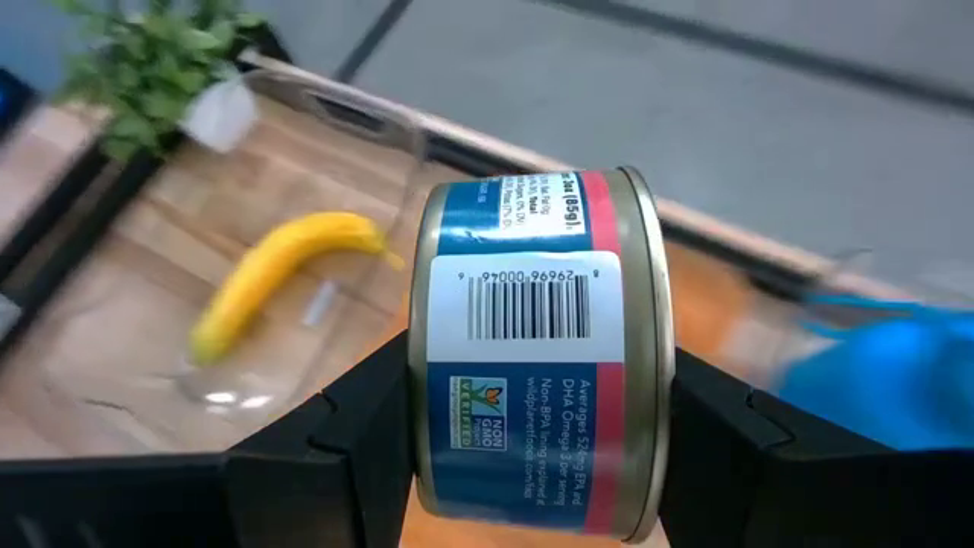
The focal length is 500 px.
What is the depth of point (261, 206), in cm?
44.8
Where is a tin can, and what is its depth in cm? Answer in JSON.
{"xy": [533, 358], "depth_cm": 8.1}
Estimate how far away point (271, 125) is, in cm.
47.9
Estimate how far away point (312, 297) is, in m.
0.407
